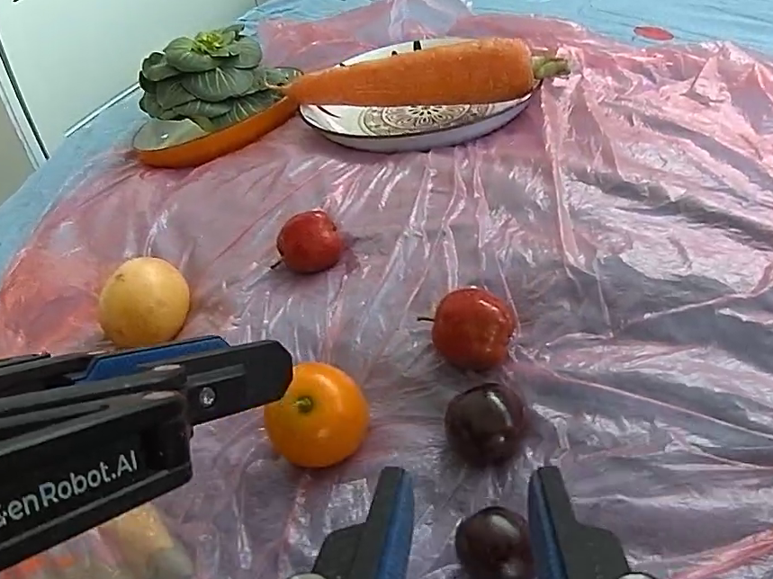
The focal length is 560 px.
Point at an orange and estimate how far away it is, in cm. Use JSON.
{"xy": [317, 423], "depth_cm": 18.6}
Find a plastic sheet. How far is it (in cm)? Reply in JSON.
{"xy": [727, 244], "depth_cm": 23.9}
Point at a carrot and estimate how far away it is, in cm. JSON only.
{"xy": [492, 70], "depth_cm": 35.7}
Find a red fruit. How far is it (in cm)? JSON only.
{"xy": [307, 244], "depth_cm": 26.9}
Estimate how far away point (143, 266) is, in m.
0.25
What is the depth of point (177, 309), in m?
0.26
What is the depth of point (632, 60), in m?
0.40
